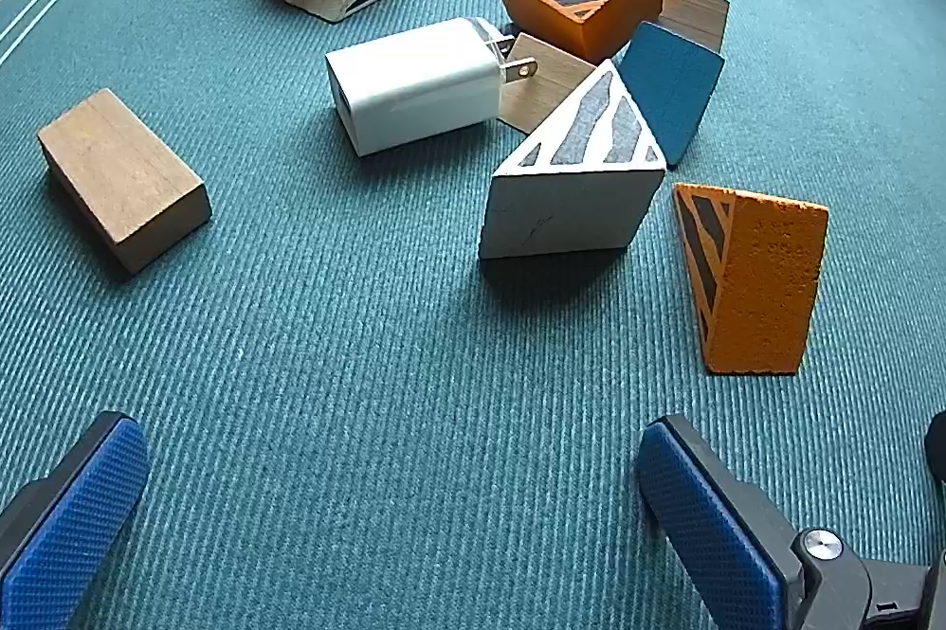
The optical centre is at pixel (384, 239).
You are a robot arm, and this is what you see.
Input: How is the white charger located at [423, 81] positioned relative to the camera? Give its x, y, z in centimeters, where the axes are x right, y down, z forward.
Output: [0.9, -4.3, 14.7]
